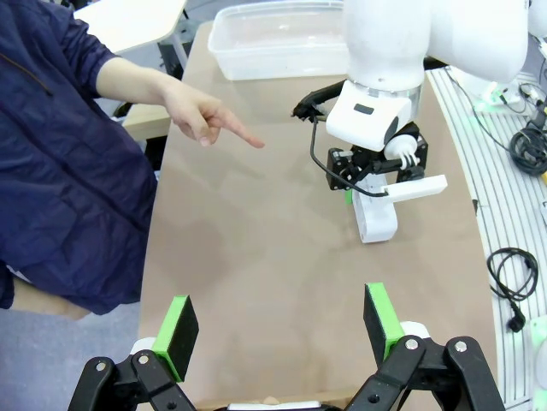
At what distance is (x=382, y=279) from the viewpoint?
1.516ft

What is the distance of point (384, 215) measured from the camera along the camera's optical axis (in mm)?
433

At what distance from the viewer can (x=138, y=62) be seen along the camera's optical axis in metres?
2.145

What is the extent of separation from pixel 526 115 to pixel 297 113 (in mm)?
858

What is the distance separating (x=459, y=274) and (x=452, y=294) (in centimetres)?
3.6

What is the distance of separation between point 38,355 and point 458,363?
2046mm

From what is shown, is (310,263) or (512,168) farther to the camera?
(512,168)

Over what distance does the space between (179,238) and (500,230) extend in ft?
2.296

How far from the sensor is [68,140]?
419 mm

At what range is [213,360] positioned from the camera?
1.422 ft

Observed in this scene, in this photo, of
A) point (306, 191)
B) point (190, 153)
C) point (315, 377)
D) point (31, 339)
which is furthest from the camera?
point (31, 339)

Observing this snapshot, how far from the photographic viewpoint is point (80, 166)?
448mm

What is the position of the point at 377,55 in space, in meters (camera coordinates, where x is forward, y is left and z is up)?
(0.264, -0.097, 0.149)

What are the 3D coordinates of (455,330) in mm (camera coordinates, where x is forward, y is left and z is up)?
(412, -284, -192)

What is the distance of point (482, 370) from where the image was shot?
0.073 metres

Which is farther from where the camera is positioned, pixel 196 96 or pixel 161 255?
pixel 161 255

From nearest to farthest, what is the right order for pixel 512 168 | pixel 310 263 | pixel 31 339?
1. pixel 310 263
2. pixel 512 168
3. pixel 31 339

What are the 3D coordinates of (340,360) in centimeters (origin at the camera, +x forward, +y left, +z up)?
(41.8, -9.5, -22.2)

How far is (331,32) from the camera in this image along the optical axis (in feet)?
2.318

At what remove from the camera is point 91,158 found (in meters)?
0.466

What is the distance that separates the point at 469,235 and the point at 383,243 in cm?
16.7

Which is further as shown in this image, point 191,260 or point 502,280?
point 502,280

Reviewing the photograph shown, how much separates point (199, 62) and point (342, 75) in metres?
0.360
